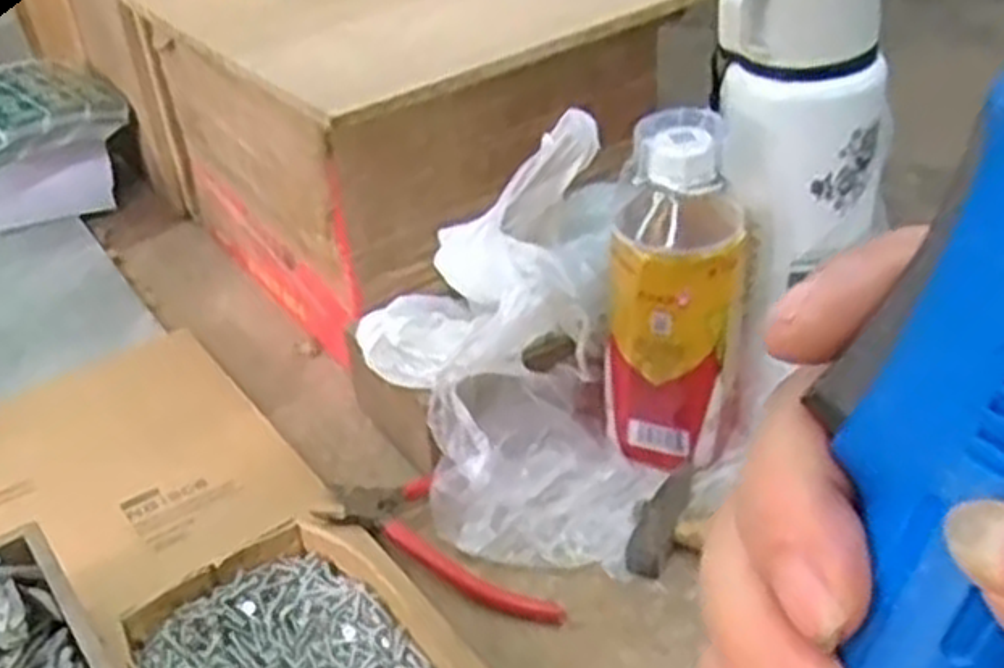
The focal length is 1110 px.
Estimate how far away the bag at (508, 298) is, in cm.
59.6
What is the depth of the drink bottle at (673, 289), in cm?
57.1
